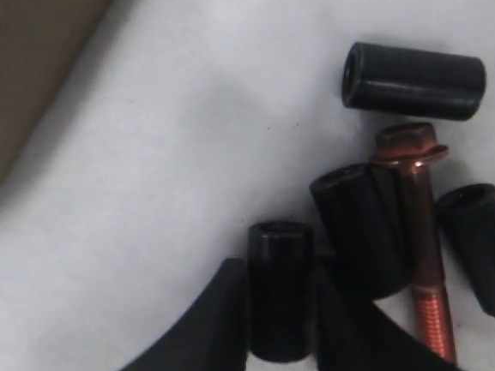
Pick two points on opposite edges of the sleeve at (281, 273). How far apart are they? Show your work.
Physical size ≈ 3.5 cm
Opposite edges: (281, 220), (281, 362)
Size in pixels = 362 - 220 = 142 px
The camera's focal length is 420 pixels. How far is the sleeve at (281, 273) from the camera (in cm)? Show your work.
Distance from the camera = focal length × physical size / size in pixels = 420 × 3.5 / 142 = 10.4 cm
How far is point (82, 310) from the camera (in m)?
0.12
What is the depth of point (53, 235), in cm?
11.9
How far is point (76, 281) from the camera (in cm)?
12.1
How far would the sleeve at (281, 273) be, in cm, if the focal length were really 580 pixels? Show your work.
Distance from the camera = focal length × physical size / size in pixels = 580 × 3.5 / 142 = 14.3 cm
